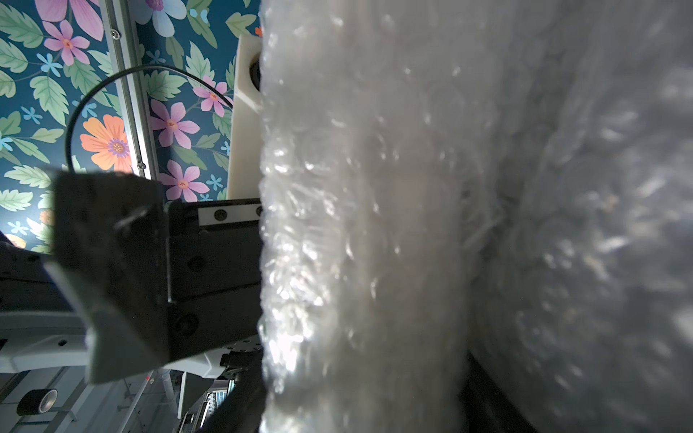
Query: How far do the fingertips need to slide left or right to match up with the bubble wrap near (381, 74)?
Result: 0.2 inches to the right
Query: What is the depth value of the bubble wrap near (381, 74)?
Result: around 2.2 inches
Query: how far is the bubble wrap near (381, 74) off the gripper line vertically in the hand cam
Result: 3.5 inches up
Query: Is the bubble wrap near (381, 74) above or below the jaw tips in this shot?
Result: above
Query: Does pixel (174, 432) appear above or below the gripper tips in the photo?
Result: below
